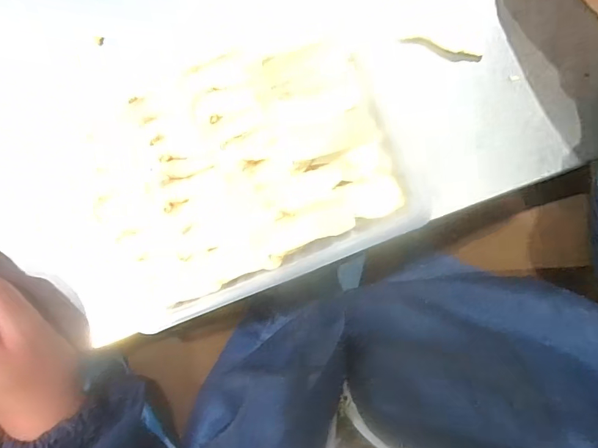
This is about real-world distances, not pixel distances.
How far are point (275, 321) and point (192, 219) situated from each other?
162 millimetres

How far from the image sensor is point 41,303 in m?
0.305

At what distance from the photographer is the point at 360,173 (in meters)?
0.271

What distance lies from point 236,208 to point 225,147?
3.7 centimetres

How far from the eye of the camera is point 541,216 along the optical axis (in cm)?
35.0

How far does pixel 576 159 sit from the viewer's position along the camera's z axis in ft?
0.887

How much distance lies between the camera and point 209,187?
0.264 meters

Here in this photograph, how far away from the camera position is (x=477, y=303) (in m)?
0.254

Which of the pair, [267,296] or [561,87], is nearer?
[561,87]

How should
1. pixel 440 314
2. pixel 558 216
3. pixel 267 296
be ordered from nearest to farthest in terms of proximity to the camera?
1. pixel 440 314
2. pixel 558 216
3. pixel 267 296

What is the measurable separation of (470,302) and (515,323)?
0.105 feet

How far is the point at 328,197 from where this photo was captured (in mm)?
269

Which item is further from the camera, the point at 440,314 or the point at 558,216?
the point at 558,216

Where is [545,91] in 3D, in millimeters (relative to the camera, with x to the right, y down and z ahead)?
(155, -83, 272)

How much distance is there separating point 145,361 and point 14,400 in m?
0.093

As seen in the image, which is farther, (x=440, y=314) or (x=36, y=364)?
(x=36, y=364)

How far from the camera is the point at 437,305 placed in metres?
0.261

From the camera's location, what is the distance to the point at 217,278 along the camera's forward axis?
275 mm

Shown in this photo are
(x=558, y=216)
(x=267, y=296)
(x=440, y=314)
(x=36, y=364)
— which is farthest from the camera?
(x=267, y=296)

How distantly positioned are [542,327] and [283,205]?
15.3 centimetres

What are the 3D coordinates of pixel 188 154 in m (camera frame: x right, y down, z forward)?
(-0.068, -0.043, 0.267)

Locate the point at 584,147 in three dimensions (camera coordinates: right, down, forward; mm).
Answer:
(177, -47, 268)

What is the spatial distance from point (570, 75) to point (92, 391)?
1.267ft
